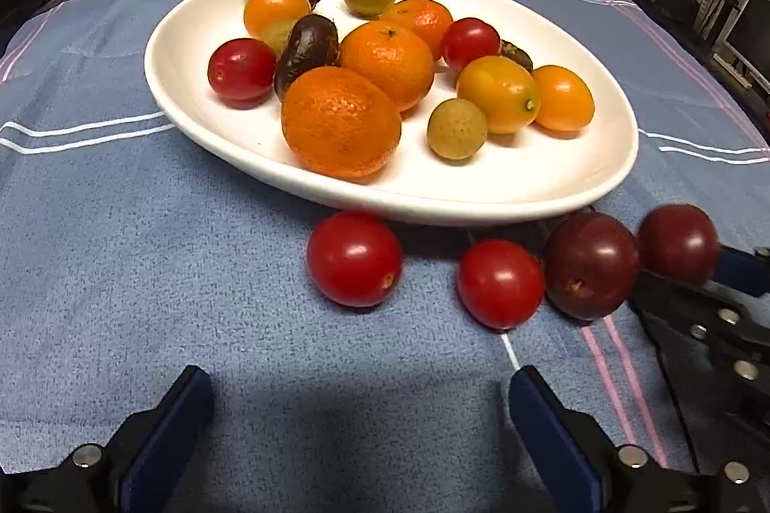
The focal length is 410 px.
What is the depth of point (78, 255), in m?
0.13
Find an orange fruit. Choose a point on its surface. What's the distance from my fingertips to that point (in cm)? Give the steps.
Where the fingertips would meet: pixel (358, 370), depth: about 13.1 cm
Orange fruit: pixel (341, 125), depth: about 12.9 cm
Ahead = object depth - fingertip depth = 12.9 - 13.1 = -0.2 cm
Right of the fingertips: about -0.6 cm
Down from the fingertips: about -8.0 cm
Total distance = sqrt(ahead^2 + right^2 + down^2) = sqrt((-0.2)^2 + (-0.6)^2 + (-8.0)^2) = 8.0 cm
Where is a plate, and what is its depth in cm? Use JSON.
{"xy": [531, 173], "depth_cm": 17.4}
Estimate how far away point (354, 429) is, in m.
0.11
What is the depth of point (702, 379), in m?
0.13
